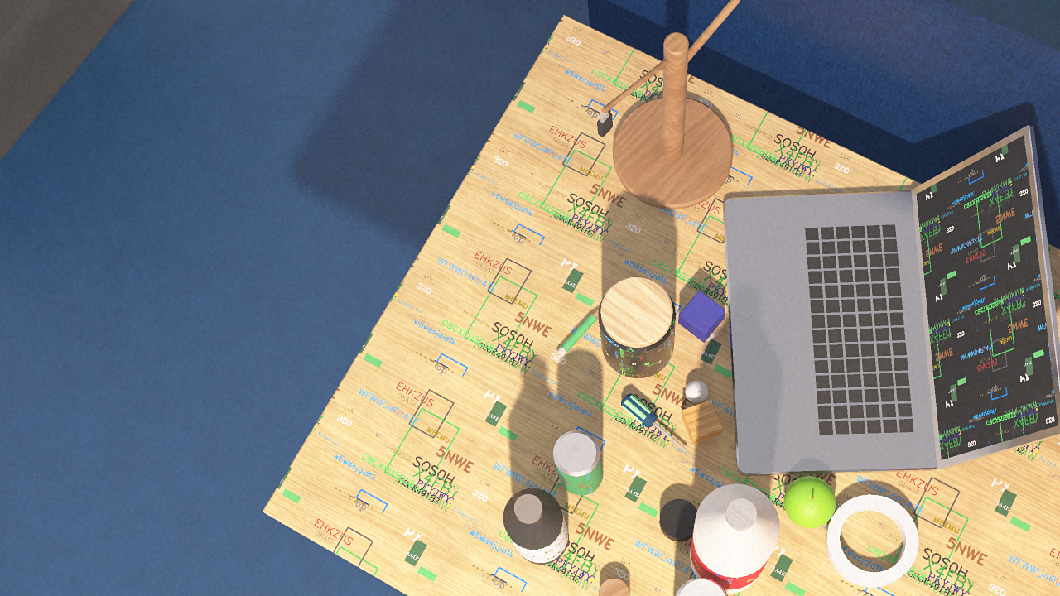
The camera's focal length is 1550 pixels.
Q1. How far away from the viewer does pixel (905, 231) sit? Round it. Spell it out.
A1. one hundred ninety-two centimetres

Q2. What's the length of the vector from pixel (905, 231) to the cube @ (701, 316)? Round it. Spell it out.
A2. twenty-eight centimetres

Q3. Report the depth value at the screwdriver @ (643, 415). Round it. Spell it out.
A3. one hundred eighty-seven centimetres

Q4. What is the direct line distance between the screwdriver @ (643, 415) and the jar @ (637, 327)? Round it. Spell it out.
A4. fifteen centimetres

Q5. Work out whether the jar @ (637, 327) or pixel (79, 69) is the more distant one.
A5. pixel (79, 69)

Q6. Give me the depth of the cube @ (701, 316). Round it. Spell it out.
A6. one hundred eighty-eight centimetres

